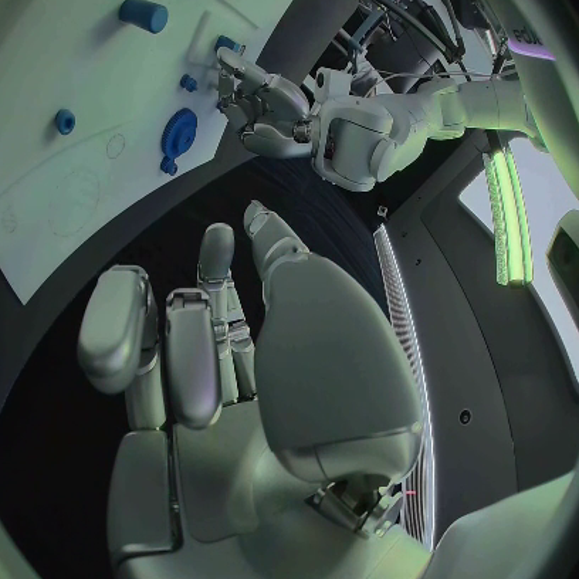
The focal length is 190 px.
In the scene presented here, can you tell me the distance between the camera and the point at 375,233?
9.075ft

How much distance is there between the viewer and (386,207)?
2.60 meters

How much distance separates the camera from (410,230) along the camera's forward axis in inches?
88.54

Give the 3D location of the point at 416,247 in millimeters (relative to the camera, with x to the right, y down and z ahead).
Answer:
(1551, -399, 2042)

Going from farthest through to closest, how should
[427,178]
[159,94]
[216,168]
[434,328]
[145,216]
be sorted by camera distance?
1. [427,178]
2. [434,328]
3. [216,168]
4. [145,216]
5. [159,94]

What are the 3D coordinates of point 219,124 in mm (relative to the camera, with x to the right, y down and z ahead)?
(-125, -248, 290)

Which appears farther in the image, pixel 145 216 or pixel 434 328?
pixel 434 328

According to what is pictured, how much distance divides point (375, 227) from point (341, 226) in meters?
0.98

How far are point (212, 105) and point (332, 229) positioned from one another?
175.0 centimetres

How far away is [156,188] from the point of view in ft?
0.78

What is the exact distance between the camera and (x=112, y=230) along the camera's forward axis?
0.655 ft

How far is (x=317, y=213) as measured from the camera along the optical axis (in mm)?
1749

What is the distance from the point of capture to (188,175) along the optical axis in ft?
1.07

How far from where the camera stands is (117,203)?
16.8cm

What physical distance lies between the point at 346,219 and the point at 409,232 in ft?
2.88

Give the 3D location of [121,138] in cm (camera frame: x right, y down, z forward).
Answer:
(-16.5, -12.3, 12.0)

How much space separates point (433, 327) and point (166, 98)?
1.99m

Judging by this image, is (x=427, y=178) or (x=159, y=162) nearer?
(x=159, y=162)

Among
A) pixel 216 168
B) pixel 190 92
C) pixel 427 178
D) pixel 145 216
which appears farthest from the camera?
pixel 427 178

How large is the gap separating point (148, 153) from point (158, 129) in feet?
0.09

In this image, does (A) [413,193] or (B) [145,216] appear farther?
(A) [413,193]

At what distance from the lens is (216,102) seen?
0.23 metres

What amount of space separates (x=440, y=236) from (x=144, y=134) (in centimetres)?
257.2
